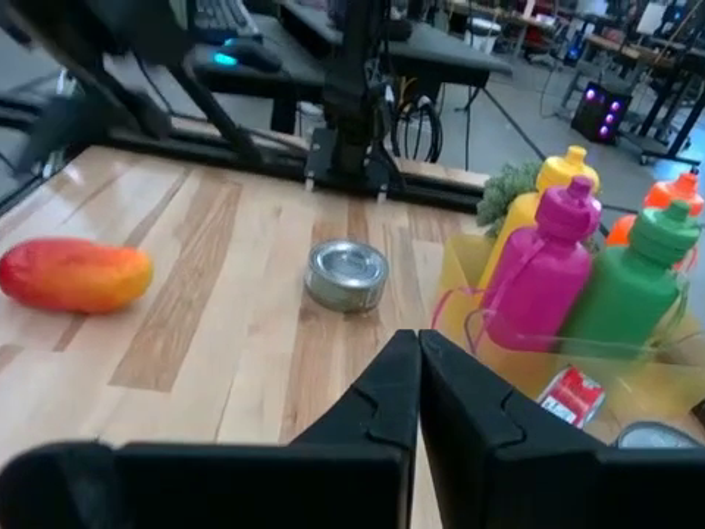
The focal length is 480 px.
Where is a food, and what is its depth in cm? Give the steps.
Position in the image: (59, 274)
Edge pixels: (70, 310), (77, 238)
Span in the image = sqrt((77 - 70)^2 + (310 - 238)^2) = 72 px
Physical span ≈ 6.0 cm
Depth = focal length * physical span / span in the image = 480 * 6.0 / 72 = 40.0 cm
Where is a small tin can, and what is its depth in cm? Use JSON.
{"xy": [572, 397], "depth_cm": 33.4}
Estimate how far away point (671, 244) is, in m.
0.371
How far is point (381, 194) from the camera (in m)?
0.701
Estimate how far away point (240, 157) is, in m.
0.689
